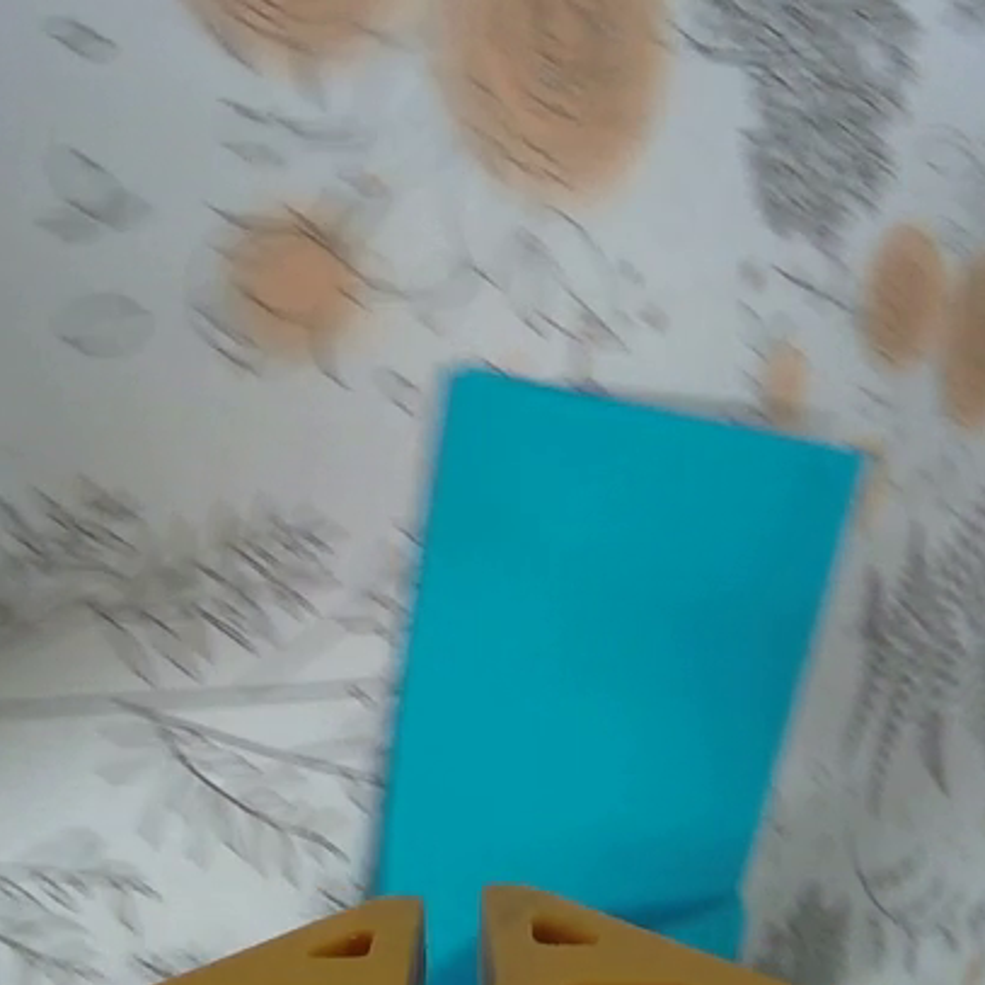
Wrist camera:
(1) Can you tell me how I should move the hand, sideways, vertically and forward or back, to get to the blue paper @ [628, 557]?
Solution: Right: 3.0 centimeters, up: 0.6 centimeters, forward: 7.9 centimeters
